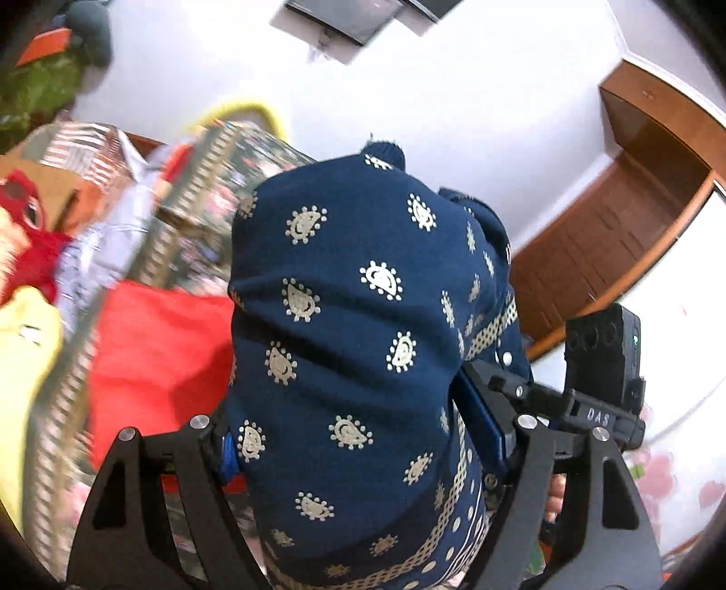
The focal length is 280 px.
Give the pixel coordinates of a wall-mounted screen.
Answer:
(363, 17)

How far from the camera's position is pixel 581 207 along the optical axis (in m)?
1.599

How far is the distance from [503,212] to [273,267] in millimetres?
2067

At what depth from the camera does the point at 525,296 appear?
1893 millimetres

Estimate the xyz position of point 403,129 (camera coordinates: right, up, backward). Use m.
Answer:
(0.194, 0.804, -1.192)

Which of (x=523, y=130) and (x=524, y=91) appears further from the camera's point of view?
(x=523, y=130)

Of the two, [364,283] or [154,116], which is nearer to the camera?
[364,283]

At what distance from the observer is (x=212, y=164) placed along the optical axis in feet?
1.201

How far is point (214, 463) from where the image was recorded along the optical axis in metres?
0.067

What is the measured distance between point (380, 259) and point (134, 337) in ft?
0.927

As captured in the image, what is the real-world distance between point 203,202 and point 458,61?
1.292m

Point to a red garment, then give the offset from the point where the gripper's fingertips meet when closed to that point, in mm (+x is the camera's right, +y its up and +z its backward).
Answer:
[154,344], offset (-221, -19, -98)

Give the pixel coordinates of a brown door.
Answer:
(612, 236)

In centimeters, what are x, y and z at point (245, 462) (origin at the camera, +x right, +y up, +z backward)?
(-4.1, -5.8, -7.6)

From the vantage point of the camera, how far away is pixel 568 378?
0.183 metres

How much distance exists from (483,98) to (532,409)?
4.998 ft

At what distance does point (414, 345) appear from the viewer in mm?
87

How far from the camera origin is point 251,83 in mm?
849

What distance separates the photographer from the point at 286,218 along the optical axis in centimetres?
8.9

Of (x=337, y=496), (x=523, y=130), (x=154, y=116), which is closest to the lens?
(x=337, y=496)
